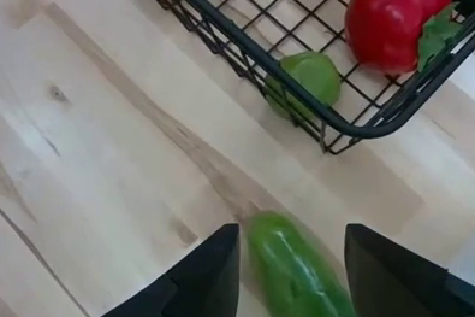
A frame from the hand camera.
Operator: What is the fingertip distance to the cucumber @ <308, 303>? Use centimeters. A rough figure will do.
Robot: Approx. 13 centimetres.
